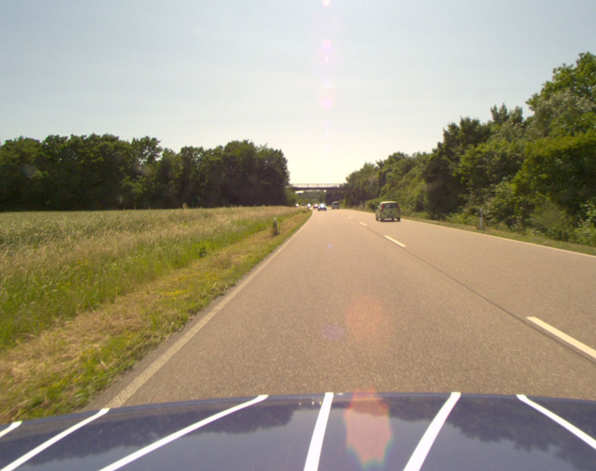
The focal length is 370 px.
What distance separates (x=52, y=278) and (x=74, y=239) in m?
5.33

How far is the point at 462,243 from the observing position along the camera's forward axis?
44.3 ft

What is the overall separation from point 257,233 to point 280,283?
13.3 m

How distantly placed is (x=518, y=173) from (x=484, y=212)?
135 inches

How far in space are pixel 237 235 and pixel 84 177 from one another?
7589 centimetres

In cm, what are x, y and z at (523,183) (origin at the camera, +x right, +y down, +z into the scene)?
(1138, -262, 1764)

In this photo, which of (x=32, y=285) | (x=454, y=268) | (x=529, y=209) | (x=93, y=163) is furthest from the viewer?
(x=93, y=163)

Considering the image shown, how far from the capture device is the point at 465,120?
28.5 m

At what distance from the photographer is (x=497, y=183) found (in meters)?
21.5

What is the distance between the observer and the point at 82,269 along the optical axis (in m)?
8.17

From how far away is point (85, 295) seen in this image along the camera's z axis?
6.92 m

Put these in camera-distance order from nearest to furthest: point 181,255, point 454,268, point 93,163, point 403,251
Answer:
1. point 454,268
2. point 181,255
3. point 403,251
4. point 93,163

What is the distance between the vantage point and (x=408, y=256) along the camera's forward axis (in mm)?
10978

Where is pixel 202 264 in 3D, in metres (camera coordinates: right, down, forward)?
(-2.72, 0.80, 11.41)

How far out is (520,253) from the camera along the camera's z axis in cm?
1061

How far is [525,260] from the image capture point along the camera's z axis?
30.9 ft

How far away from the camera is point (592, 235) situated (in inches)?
470

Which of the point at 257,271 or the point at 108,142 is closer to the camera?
the point at 257,271

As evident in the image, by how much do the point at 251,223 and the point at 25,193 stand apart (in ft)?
272

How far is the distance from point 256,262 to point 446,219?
19942mm

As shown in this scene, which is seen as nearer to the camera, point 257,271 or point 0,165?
point 257,271

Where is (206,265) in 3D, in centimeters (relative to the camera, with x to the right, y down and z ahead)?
(-262, 84, 1154)

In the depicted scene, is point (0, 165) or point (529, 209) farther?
point (0, 165)
